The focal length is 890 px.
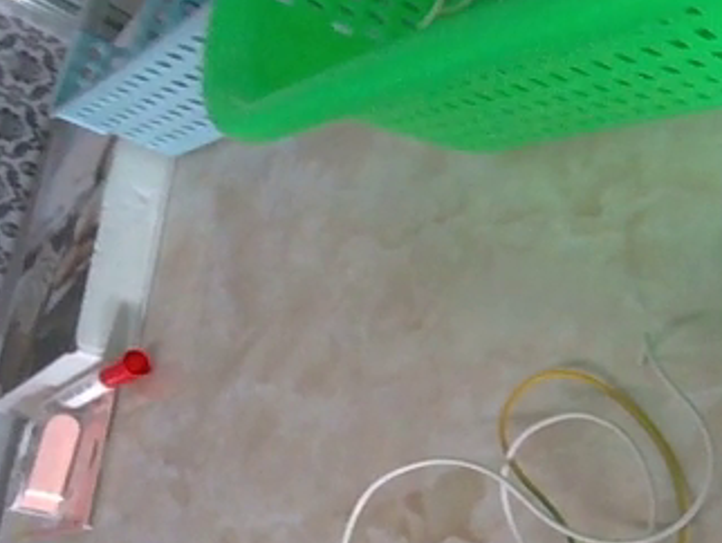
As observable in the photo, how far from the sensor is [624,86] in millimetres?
230

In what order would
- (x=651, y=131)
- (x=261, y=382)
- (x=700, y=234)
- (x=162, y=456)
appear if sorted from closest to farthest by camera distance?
(x=700, y=234) < (x=651, y=131) < (x=261, y=382) < (x=162, y=456)

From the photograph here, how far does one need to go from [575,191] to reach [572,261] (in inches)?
1.01

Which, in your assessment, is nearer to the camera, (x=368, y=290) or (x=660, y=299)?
(x=660, y=299)

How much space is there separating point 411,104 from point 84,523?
38.8cm

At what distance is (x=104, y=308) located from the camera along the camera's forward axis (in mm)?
564

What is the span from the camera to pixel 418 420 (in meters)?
0.316

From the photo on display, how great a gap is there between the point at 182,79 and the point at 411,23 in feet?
0.554

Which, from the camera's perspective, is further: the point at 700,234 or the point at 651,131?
the point at 651,131

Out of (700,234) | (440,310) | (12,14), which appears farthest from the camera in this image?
(12,14)

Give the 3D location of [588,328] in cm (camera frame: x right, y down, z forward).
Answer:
(7.0, 1.7, 26.5)

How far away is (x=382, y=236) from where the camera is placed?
380 mm

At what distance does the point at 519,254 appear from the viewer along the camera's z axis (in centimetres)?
30.3

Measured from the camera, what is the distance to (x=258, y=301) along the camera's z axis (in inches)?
17.91

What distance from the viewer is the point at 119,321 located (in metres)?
0.569

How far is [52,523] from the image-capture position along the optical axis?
0.579 metres

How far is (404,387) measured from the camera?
329 millimetres

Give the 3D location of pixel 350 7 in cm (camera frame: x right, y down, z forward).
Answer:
(-0.3, -9.7, 34.5)

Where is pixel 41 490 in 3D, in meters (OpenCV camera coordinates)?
(-0.202, 0.140, 0.570)

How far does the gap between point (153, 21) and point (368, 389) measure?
38.1 centimetres

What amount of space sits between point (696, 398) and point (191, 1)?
51.7cm

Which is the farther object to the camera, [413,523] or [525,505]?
[413,523]

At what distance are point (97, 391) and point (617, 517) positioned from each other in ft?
1.344
